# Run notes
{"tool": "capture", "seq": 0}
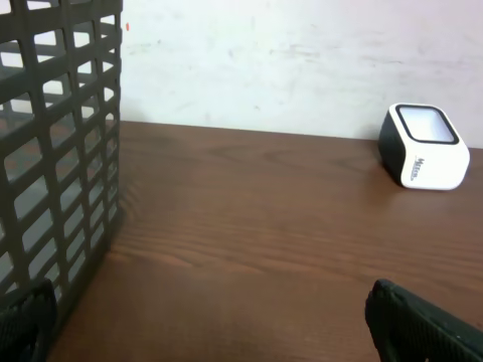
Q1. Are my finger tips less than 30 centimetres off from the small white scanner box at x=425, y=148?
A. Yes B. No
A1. B

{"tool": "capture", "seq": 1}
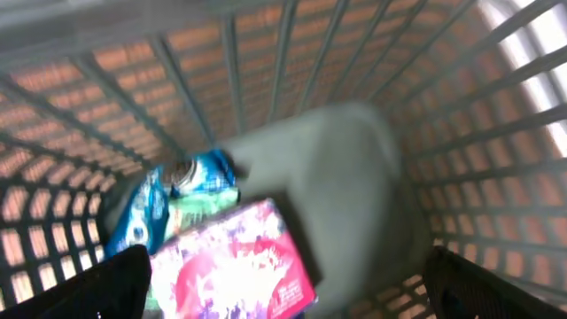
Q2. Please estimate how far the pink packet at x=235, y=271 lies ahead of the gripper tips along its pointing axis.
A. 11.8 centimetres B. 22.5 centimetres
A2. A

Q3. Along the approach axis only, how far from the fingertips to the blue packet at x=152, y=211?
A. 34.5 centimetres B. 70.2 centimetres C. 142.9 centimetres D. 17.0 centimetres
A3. D

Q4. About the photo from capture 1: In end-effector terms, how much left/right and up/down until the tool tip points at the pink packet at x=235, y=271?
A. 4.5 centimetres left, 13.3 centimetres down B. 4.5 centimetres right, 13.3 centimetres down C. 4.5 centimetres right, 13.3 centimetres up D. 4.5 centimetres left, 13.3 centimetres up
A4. A

